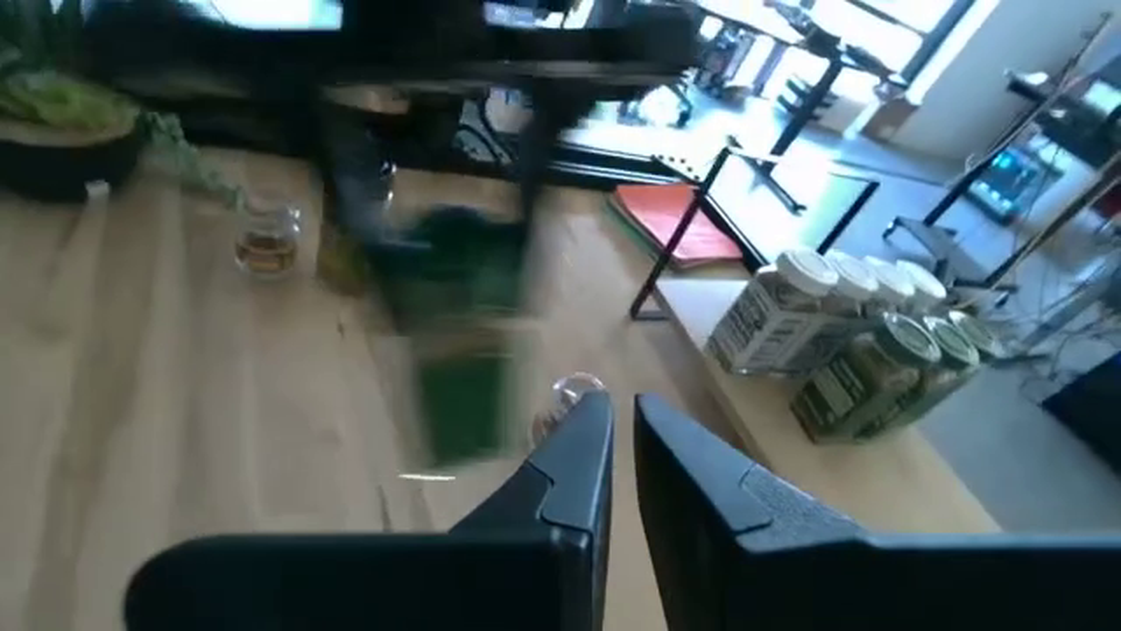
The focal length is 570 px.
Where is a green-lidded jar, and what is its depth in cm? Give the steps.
Location: (846, 400)
Edge pixels: (811, 435), (923, 330)
Span in the image = sqrt((923 - 811)^2 + (435 - 330)^2) = 154 px
Real span: about 11.1 cm
Depth = focal length * real span / span in the image = 570 * 11.1 / 154 = 41.1 cm
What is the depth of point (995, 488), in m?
2.00
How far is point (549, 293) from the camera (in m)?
0.53
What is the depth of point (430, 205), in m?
0.55
